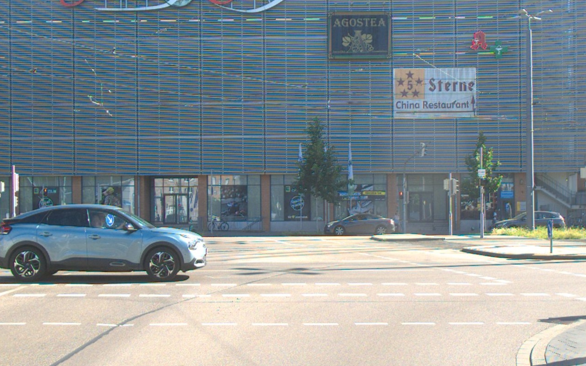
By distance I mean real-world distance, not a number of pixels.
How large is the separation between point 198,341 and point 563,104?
5900cm

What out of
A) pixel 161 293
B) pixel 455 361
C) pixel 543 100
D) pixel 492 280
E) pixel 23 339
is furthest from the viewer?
pixel 543 100

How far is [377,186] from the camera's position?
63108 mm

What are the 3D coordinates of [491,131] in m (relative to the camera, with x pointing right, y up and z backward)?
(16.74, 4.12, -62.54)

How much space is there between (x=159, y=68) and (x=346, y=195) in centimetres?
1998

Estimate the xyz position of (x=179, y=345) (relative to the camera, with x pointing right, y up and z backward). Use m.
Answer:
(-1.27, -1.75, -8.35)

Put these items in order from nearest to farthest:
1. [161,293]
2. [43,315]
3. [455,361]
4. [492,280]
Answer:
[455,361] → [43,315] → [161,293] → [492,280]

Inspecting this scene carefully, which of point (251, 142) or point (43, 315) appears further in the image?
point (251, 142)

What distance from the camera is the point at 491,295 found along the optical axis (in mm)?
13153

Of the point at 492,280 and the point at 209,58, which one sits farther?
the point at 209,58

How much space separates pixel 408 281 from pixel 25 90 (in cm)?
5524

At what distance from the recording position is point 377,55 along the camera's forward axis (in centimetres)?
6241

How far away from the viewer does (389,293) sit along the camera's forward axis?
1339 centimetres

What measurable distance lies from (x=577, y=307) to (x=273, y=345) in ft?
19.7

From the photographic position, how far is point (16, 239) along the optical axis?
1498 cm

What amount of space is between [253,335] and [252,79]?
5509 centimetres

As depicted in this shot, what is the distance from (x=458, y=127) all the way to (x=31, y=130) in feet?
119

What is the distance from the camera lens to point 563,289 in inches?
561

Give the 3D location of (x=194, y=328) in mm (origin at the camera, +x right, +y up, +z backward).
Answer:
(-1286, -1806, -9678)

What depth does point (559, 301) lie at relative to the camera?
41.0 ft

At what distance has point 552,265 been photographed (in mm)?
19428

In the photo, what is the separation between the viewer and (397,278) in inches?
628

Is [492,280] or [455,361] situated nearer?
[455,361]
